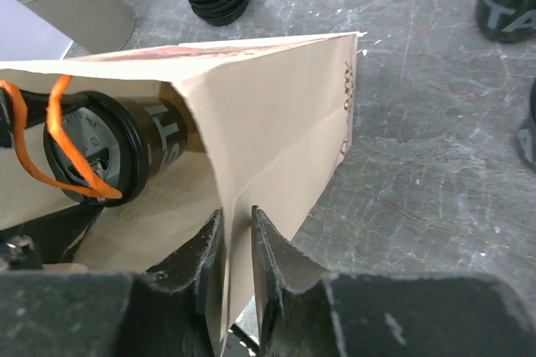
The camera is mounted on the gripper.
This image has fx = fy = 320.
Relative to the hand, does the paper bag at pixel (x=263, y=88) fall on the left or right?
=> right
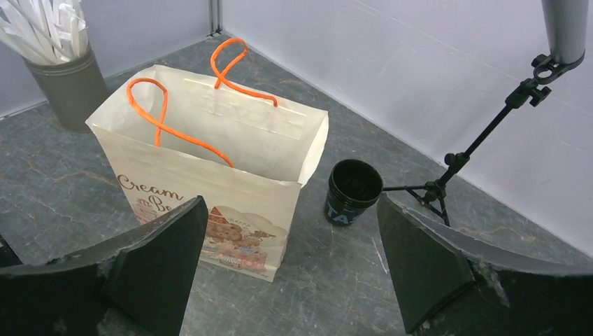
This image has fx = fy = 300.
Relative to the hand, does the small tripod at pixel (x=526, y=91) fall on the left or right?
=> right
